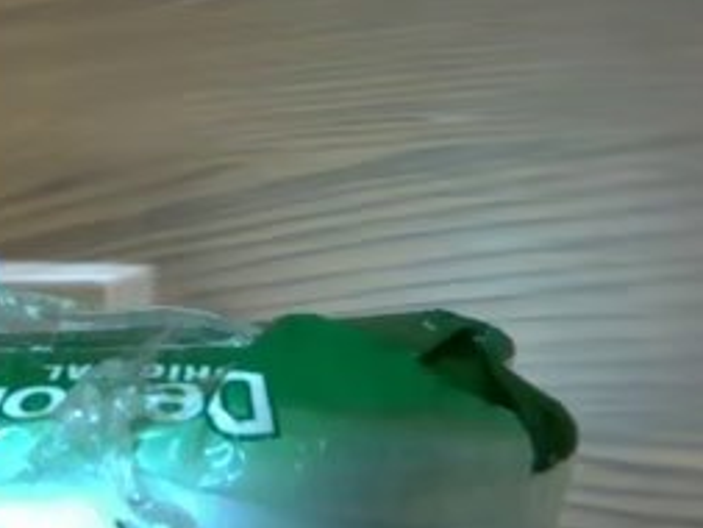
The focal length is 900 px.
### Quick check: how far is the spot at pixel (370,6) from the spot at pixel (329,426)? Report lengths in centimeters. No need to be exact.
It's about 37cm.

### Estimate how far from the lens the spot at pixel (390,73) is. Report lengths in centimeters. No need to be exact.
Somewhere near 40cm.

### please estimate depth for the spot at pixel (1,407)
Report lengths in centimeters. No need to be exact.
I'd say 6cm.

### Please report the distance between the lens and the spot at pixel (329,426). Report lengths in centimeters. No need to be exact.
6cm.

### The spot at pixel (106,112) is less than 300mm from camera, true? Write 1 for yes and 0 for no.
0

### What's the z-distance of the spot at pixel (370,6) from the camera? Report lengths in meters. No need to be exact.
It's 0.41m away.

